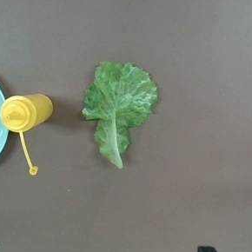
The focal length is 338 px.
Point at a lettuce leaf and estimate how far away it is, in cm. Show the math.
Pixel: (119, 104)
Edge pixels: (96, 141), (136, 67)
Size in pixels = √((136 − 96)² + (141 − 67)²) = 84 px
True size ≈ 14.0 cm
Distance = focal length × true size / size in pixels = 338 × 14.0 / 84 = 56.3 cm
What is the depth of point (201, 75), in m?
0.566
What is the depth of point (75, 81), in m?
0.569
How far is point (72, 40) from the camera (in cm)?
55.8
